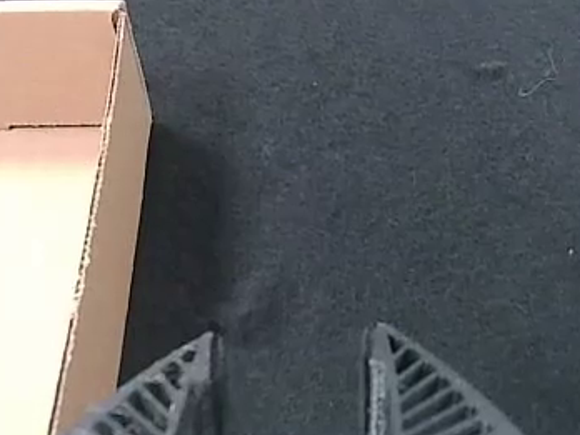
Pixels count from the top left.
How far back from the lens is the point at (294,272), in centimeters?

~23.8 cm

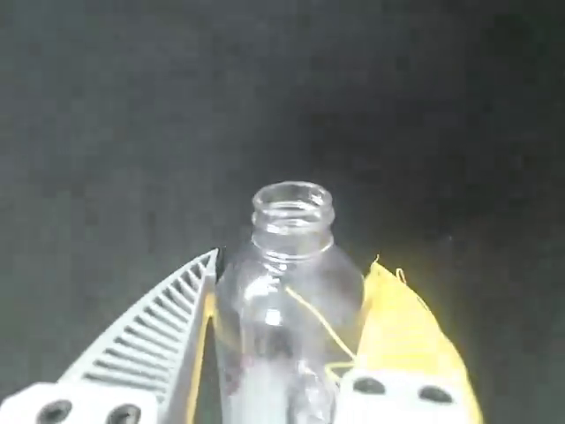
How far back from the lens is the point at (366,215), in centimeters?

~14.2 cm

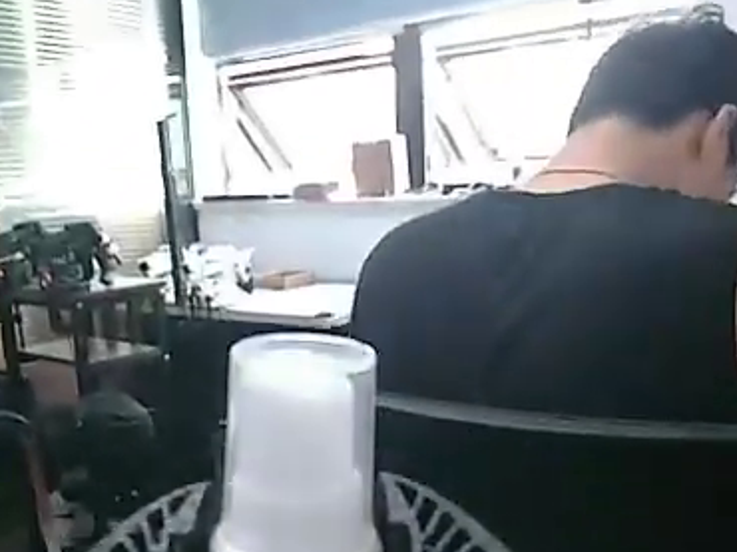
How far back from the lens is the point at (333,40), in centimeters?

~275.6 cm

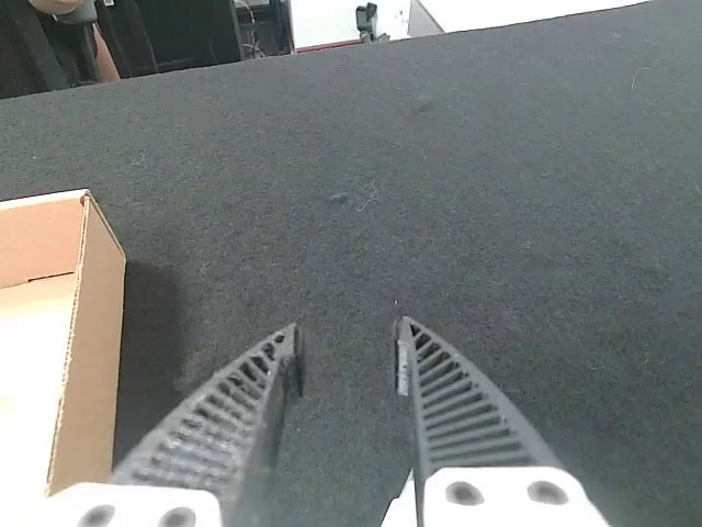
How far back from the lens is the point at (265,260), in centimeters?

~27.2 cm

